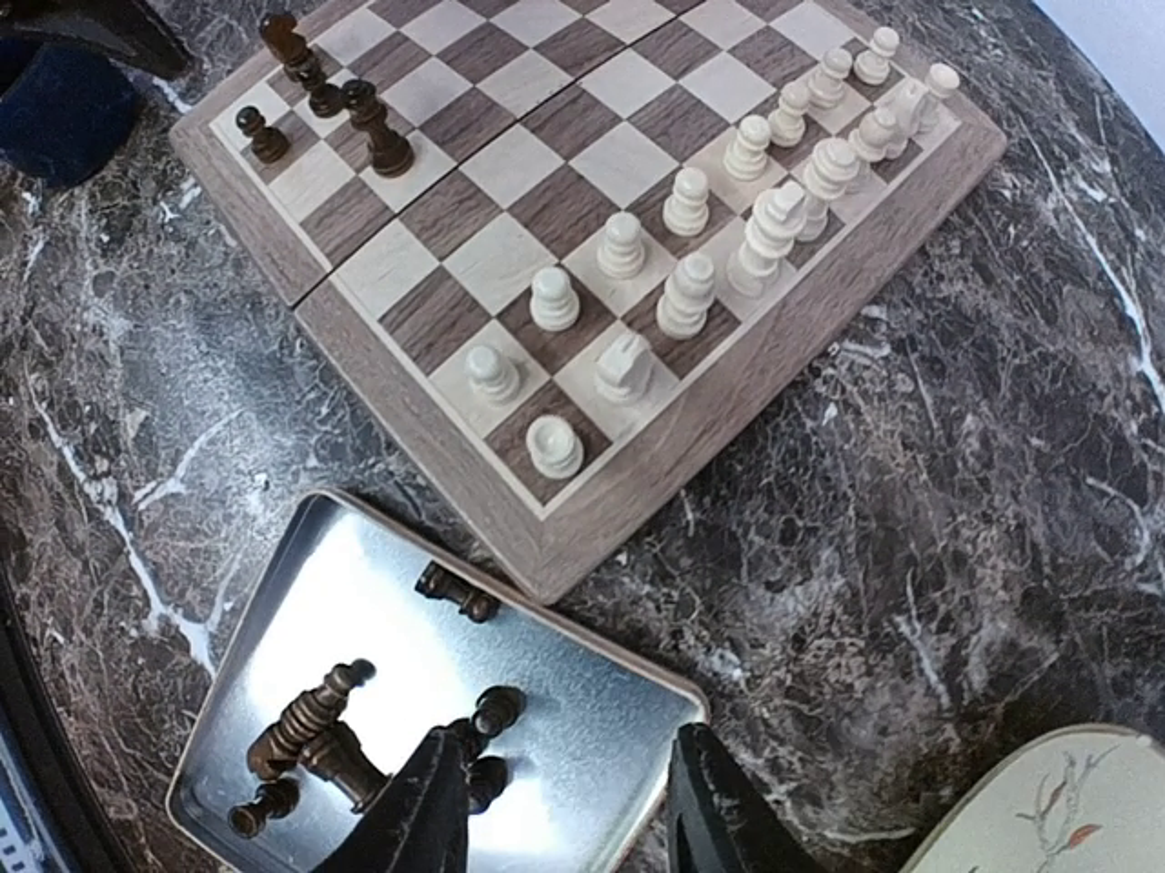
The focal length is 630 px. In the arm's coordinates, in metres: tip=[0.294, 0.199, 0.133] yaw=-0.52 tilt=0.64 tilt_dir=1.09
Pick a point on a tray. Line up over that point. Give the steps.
Tray: pixel (364, 581)
Spot straight below the gripper: (582, 650)
Gap right in the image ≈ -0.081 m
Gap up in the image ≈ 0.024 m
Image right, in the arm's axes = (cos(yaw), sin(yaw)) = (cos(-0.52), sin(-0.52)) = (0.868, -0.497)
Image up, in the arm's axes = (-sin(yaw), cos(yaw)) = (0.497, 0.868)
Move = gap right × image right + gap up × image up = -0.081 × (0.868, -0.497) + 0.024 × (0.497, 0.868) = (-0.058, 0.061) m
New position = tip + move = (0.294, 0.199) + (-0.058, 0.061) = (0.236, 0.260) m
Distance to move = √((-0.058)² + 0.061²) = 0.084 m
Lined up before moving (within 0.02 m)? 0.084 ≥ 0.02, so no
